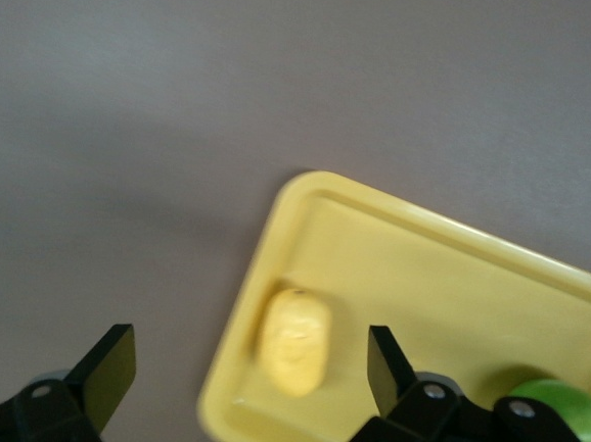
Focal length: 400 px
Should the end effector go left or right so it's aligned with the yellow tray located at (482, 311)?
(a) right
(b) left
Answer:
a
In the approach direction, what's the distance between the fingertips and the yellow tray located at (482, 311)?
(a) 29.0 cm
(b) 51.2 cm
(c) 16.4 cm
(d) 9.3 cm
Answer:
c
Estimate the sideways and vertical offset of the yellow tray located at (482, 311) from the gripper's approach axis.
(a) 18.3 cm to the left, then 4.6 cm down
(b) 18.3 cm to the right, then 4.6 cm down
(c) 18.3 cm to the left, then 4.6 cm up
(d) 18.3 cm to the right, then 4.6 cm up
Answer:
b
